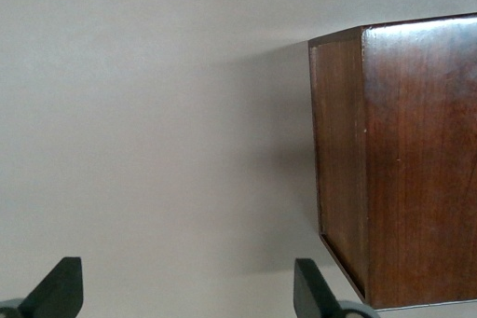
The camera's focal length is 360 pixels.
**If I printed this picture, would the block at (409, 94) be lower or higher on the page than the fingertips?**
In the picture, the block at (409, 94) appears higher than the fingertips.

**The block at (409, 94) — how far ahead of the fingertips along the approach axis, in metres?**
That'd be 0.239 m.

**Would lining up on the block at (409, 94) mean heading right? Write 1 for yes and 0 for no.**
1

